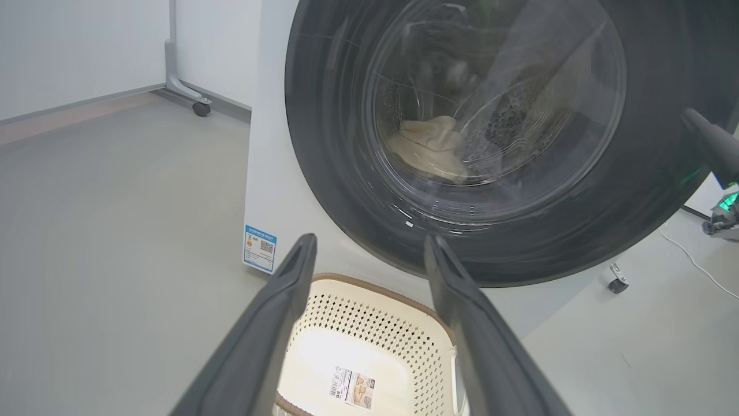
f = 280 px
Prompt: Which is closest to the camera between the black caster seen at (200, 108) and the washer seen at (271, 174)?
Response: That's the washer.

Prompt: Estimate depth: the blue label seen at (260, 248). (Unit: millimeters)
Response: Roughly 582 mm.

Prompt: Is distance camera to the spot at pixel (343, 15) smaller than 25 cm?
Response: Nope.

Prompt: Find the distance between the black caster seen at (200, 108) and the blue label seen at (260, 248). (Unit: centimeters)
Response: Estimated: 85.2 cm.

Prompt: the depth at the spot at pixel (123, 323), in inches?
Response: The spot at pixel (123, 323) sits about 19.0 in away.

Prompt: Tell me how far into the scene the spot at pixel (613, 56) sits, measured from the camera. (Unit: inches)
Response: I'd estimate 11.6 in.

